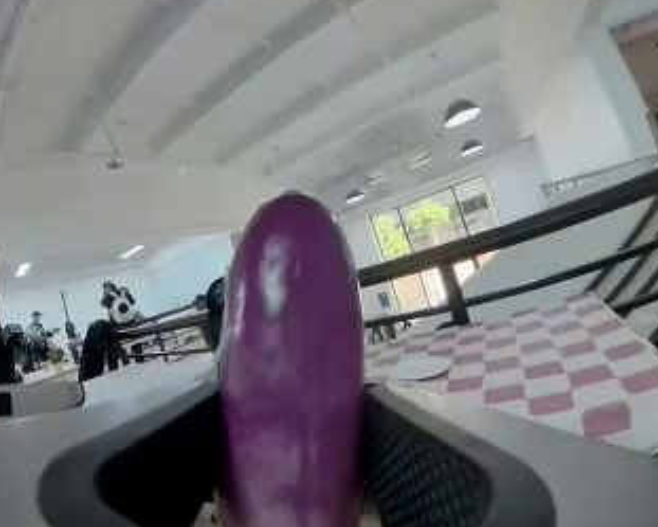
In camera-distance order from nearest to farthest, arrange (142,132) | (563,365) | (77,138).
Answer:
1. (563,365)
2. (77,138)
3. (142,132)

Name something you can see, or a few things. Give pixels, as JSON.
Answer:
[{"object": "eggplant", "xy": [293, 424]}]

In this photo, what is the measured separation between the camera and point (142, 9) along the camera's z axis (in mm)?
2174

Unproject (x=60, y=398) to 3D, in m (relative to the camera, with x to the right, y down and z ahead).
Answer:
(-0.224, 0.122, 0.211)

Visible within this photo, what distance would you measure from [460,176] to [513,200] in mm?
1147

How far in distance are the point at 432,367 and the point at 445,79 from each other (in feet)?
19.015

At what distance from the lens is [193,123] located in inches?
168.37

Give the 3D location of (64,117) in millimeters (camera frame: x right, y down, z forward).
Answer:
(-3311, -1806, 3012)

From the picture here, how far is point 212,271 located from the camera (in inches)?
233.47

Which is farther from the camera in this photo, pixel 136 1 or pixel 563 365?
pixel 136 1

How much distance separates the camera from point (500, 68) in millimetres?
4909

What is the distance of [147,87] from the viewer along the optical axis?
10.772 ft

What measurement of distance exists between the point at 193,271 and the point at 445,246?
5.629m

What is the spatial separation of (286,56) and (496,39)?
3.503 m

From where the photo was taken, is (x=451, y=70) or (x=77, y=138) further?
(x=451, y=70)

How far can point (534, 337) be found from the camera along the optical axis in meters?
0.812

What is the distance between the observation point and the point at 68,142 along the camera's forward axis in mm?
3527

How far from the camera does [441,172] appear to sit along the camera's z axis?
640.5 cm
